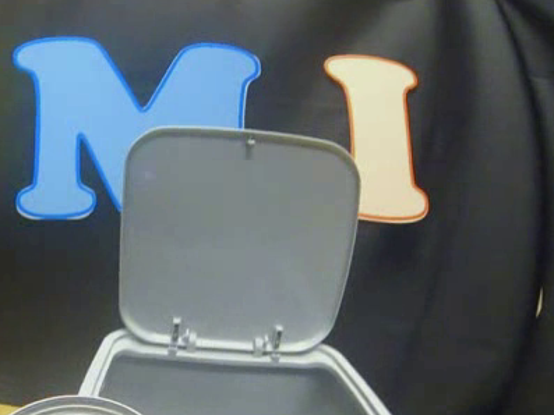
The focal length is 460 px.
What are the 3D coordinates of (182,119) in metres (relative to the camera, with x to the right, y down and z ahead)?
(-0.120, -0.137, 0.593)

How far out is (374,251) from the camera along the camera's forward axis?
667 mm

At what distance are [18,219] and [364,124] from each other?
52.8cm

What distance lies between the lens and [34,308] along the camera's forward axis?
54.4 centimetres

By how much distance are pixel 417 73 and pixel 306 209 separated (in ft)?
1.558

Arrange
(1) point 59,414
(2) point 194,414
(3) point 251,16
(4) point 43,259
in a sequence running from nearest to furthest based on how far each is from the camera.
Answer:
1. (1) point 59,414
2. (2) point 194,414
3. (4) point 43,259
4. (3) point 251,16

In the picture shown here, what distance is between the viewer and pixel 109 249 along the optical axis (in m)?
0.571

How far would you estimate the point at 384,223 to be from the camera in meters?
0.670

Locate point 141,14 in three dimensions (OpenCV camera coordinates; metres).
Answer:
(-0.161, -0.329, 0.587)

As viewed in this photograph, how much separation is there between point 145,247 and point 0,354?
0.411 metres

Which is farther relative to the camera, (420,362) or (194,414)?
(420,362)

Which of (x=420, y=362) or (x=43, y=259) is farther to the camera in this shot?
(x=420, y=362)

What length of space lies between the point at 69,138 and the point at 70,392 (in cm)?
42.8

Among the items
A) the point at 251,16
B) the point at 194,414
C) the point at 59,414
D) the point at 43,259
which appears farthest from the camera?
the point at 251,16

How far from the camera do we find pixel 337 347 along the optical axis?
657mm

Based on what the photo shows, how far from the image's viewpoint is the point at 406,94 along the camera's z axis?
683 millimetres

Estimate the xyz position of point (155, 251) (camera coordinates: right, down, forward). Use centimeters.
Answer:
(-9.4, 3.9, 33.7)

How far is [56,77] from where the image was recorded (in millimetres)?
551

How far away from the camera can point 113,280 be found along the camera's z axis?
0.572 metres

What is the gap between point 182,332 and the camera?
0.352 m

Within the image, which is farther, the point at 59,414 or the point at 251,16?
the point at 251,16

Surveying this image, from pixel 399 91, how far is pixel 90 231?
1.761 ft

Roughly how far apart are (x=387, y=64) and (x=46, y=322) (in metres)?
0.694
